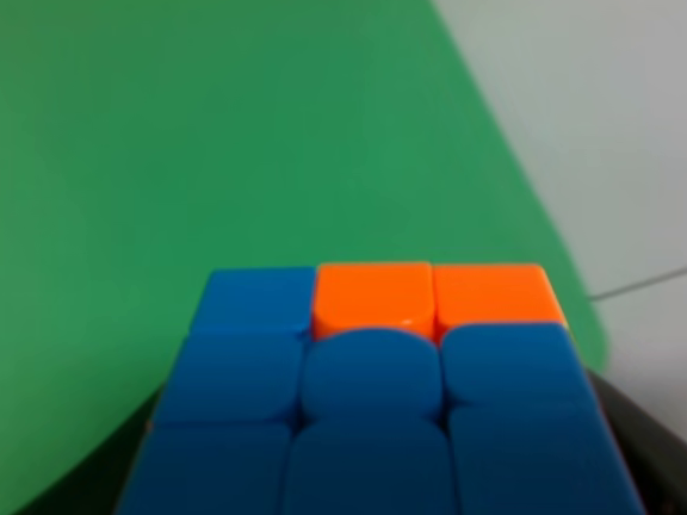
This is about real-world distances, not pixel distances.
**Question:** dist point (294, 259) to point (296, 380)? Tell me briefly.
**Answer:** Best guess: 29.8 centimeters.

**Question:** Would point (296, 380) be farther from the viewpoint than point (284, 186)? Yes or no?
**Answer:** no

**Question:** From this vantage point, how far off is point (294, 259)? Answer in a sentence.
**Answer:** Its depth is about 38.5 centimeters.

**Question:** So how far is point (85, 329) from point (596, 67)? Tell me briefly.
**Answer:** 45.5 centimeters or so.

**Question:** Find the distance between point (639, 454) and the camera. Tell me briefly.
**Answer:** Maybe 7.7 centimeters.

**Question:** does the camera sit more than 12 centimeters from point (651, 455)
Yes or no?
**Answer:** no

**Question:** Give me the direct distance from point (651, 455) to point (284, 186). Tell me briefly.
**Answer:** roughly 33.2 centimeters

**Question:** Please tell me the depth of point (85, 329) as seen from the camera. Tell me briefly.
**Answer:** Maybe 28.2 centimeters.

